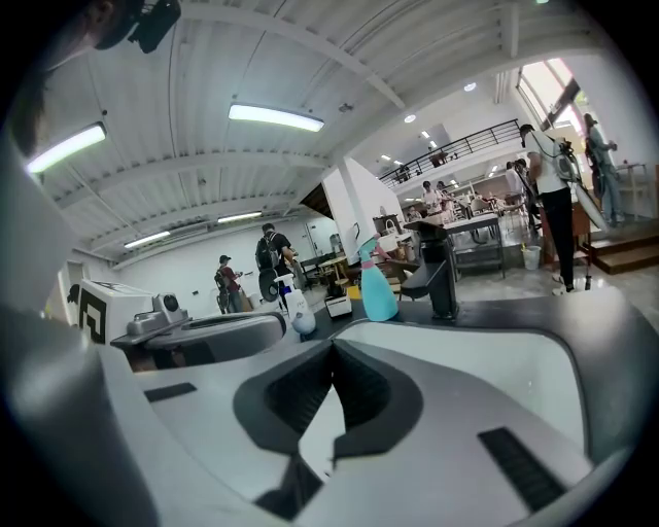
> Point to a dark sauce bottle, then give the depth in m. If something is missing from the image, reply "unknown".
unknown
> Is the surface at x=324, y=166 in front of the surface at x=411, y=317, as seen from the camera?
No.
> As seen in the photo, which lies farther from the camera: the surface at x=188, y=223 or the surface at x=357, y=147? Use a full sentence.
Of the surface at x=188, y=223 and the surface at x=357, y=147, the one farther from the camera is the surface at x=188, y=223.
